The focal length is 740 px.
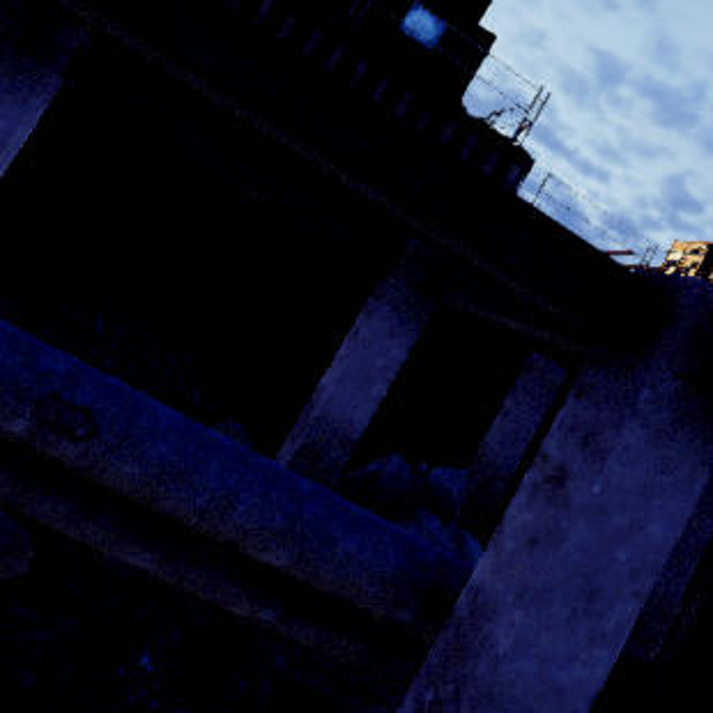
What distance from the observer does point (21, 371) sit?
204 inches

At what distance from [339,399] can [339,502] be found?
9.27 ft

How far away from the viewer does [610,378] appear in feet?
14.0

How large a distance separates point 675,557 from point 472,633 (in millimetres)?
7050

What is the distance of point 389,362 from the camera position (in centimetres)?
891

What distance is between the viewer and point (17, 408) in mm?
5185

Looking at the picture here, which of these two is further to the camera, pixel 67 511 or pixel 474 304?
pixel 474 304

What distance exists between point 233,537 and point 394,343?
3.70 m

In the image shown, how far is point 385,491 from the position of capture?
1196cm

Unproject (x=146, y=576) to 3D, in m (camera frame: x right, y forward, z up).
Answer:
(-2.06, 7.80, -2.08)

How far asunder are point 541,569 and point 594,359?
1.23 meters

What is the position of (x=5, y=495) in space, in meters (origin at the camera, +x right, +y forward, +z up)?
(-2.65, 5.91, -1.00)

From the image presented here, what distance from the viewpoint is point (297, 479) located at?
6018 mm

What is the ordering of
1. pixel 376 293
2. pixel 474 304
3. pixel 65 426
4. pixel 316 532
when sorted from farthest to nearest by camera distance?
pixel 376 293, pixel 474 304, pixel 316 532, pixel 65 426

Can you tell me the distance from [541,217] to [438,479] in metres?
9.61

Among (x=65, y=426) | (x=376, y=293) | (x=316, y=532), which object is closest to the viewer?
(x=65, y=426)

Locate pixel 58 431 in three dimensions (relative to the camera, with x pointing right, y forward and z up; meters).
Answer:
(-2.04, 5.28, -0.47)

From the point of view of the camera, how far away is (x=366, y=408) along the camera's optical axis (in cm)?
895

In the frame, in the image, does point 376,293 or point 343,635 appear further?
point 376,293

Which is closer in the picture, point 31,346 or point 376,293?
point 31,346

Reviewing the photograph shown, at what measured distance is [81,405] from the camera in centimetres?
531

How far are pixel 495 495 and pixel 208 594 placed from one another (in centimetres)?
966

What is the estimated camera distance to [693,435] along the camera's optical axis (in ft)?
13.4
